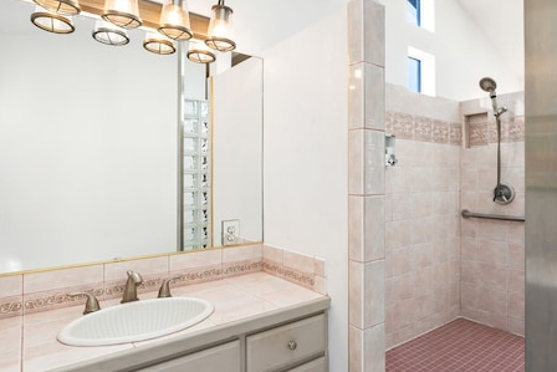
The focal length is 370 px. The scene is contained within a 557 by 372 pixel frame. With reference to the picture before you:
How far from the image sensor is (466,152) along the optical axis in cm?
319

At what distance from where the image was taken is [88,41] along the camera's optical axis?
66.6 inches

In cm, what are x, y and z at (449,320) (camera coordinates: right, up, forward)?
(156, -122, 319)

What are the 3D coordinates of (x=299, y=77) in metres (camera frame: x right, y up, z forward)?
(0.11, 0.53, 1.77)

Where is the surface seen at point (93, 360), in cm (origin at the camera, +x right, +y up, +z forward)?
(-52, -49, 115)

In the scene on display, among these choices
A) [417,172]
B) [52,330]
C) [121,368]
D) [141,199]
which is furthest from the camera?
[417,172]

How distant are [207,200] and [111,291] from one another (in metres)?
0.58

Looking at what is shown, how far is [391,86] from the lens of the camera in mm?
2725

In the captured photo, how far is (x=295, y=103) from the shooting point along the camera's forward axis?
1.79m

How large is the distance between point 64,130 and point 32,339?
31.7 inches

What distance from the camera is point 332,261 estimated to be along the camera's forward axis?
1593 mm

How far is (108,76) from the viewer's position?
5.72 ft

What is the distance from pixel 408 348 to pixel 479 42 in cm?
351

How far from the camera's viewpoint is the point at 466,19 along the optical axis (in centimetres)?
392

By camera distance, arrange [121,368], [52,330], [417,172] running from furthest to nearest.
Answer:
[417,172]
[52,330]
[121,368]

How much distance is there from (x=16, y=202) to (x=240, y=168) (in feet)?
3.12

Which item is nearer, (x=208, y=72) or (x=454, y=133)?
(x=208, y=72)

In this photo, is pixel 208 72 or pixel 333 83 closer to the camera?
pixel 333 83

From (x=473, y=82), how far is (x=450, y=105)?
1.15 metres

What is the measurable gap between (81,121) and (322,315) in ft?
4.36

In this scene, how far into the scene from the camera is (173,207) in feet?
6.30

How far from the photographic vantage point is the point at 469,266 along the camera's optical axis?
10.5ft

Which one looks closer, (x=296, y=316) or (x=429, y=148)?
(x=296, y=316)
